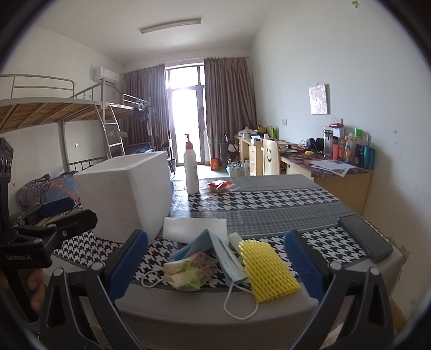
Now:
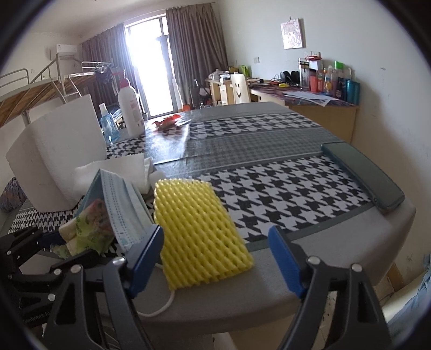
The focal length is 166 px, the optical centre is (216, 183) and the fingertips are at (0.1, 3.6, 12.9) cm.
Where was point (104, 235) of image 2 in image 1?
[203, 275]
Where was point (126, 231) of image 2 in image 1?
[231, 270]
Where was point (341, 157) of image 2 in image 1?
[350, 227]
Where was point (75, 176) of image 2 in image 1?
[166, 224]
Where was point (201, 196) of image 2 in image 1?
[270, 252]
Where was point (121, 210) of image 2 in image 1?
[225, 259]
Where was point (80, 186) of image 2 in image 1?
[172, 234]
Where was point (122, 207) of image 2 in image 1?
[225, 257]
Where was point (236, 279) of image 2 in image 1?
[291, 296]
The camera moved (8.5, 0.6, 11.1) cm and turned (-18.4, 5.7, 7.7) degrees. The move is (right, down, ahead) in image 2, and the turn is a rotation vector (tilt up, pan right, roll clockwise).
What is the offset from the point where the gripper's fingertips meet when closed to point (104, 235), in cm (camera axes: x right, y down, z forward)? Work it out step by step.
Match in image 1: (203, 275)
Lens distortion: too large to triangulate
Depth by eye ≈ 13.1 cm
Right of the camera ≈ -11.1 cm
Down from the camera ≈ 5.2 cm
From the fingertips = (right, down, depth) − fingertips = (-11.1, 5.2, 13.1) − (0.1, 3.6, 12.9) = (-11.2, 1.6, 0.2) cm
Is that point where the fingertips would close? no
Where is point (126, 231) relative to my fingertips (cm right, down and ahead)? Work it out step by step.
Match in image 1: (231, 270)
Lens distortion: too large to triangulate
Depth by eye ≈ 12.1 cm
Right of the camera ≈ -7.6 cm
Down from the camera ≈ 4.0 cm
From the fingertips = (right, down, depth) − fingertips = (-7.6, 4.0, 12.1) − (0.1, 3.6, 12.9) = (-7.7, 0.4, -0.8) cm
Is that point where the fingertips would close? no
